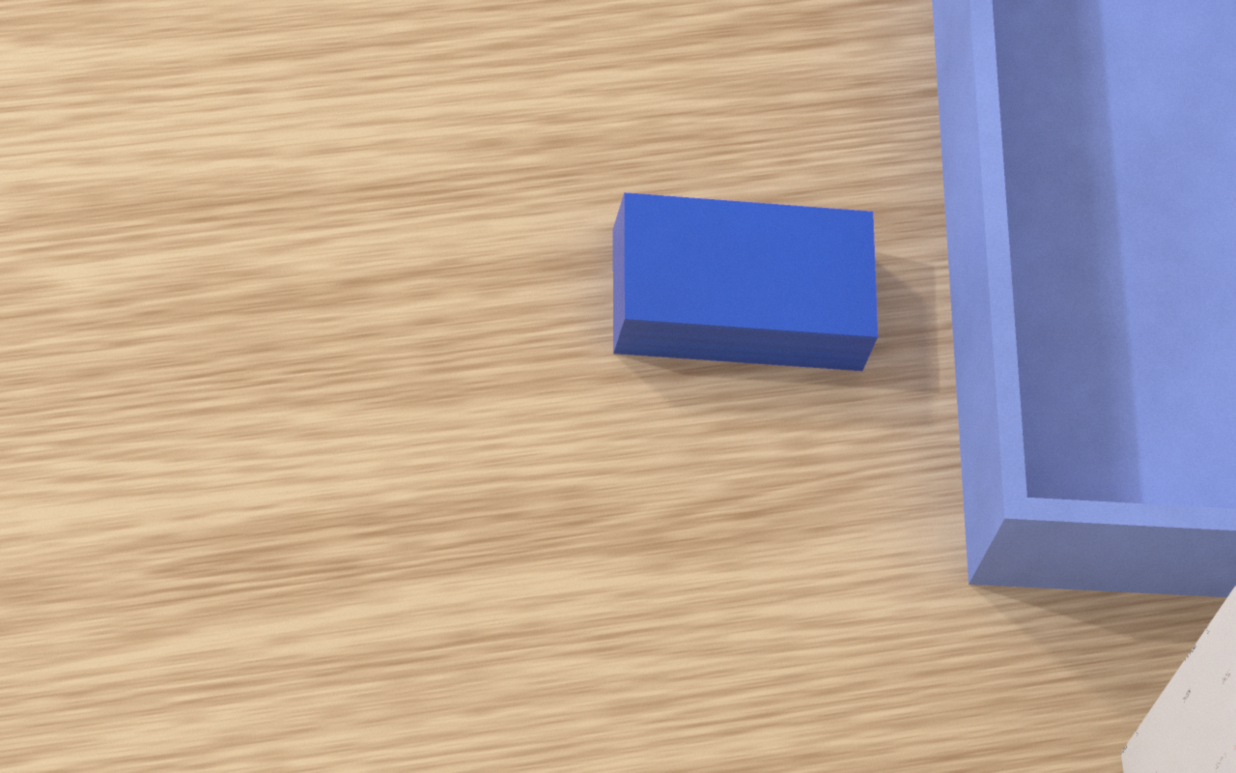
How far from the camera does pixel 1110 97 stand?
125.1 cm

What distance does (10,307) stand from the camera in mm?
1162

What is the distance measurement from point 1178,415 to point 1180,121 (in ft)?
0.34

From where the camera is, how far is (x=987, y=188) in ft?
3.87

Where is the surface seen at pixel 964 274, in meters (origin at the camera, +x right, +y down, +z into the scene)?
(0.102, -0.033, 1.196)

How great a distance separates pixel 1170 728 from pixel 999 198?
169 mm

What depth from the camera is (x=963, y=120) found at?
1.21 meters

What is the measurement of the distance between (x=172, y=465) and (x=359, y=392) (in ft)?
0.19

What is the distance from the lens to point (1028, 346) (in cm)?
120.5

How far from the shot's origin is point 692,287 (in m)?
1.18

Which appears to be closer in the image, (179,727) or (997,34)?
(179,727)

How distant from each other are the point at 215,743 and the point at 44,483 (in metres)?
0.09

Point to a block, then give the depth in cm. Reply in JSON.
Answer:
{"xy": [744, 282], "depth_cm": 117.9}

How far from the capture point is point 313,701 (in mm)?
1121

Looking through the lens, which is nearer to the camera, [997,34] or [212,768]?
[212,768]

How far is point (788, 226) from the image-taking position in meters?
1.19

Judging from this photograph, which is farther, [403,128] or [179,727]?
[403,128]

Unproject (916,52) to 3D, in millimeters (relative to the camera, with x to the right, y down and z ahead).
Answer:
(92, -102, 1251)
